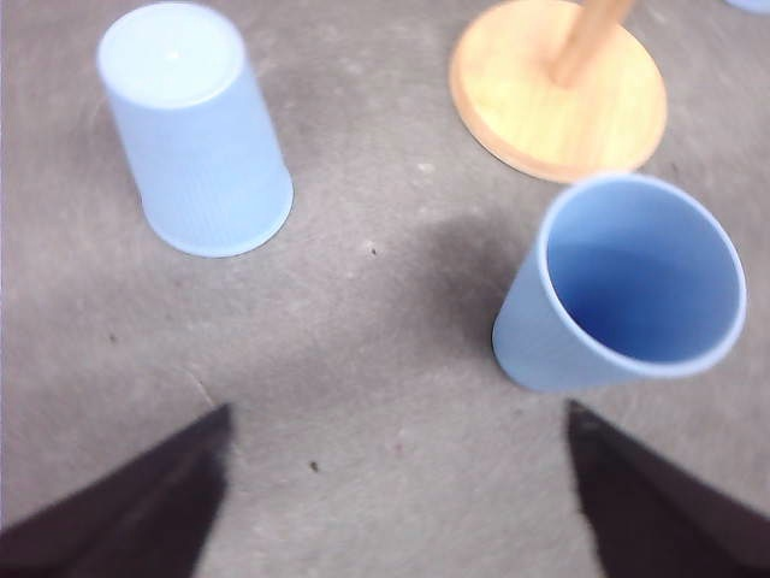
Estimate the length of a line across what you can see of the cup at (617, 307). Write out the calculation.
Physical size ~ 8.3 cm
Edge pixels: (603, 176), (626, 380)
Size in pixels = sqrt((626 - 603)**2 + (380 - 176)**2) = 205 px
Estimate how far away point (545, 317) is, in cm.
21.6
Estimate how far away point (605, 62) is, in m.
0.387
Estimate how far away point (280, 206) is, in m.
0.311
